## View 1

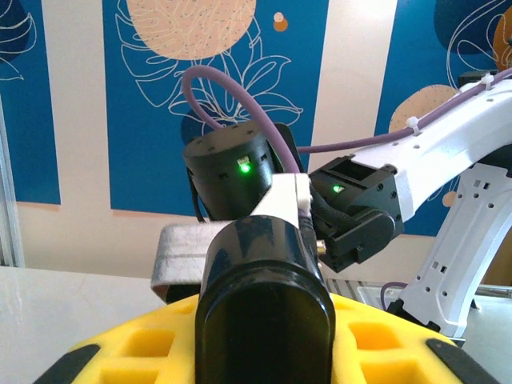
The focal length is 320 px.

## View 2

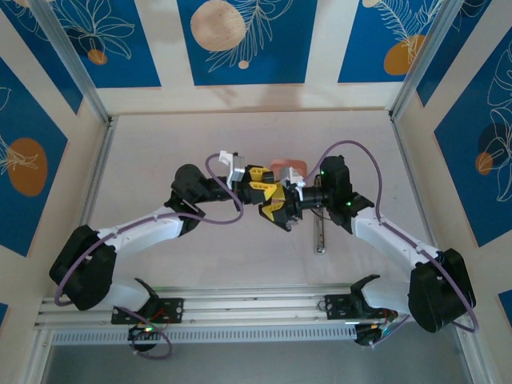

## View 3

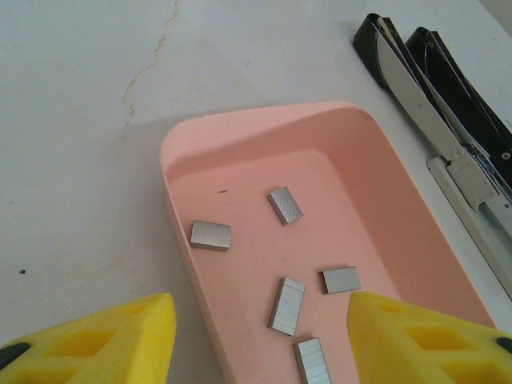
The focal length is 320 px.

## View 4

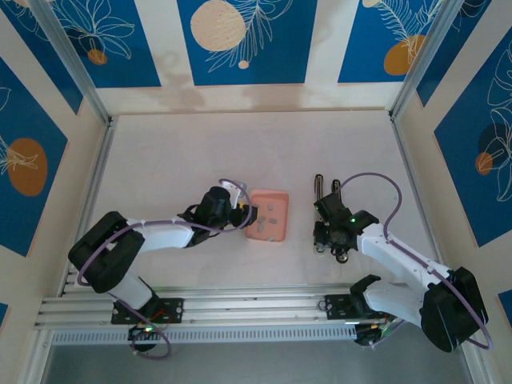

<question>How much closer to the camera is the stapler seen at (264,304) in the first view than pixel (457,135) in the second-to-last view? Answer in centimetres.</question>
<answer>18.8</answer>
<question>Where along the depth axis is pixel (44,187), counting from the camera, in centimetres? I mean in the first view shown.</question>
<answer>67.3</answer>
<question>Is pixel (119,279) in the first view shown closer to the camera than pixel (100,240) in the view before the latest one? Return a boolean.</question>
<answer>False</answer>
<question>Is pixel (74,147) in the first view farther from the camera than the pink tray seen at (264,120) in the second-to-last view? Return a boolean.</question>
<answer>True</answer>
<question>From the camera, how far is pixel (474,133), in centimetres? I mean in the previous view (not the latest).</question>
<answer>28.4</answer>
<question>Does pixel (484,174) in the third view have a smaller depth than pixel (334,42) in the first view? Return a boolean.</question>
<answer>True</answer>
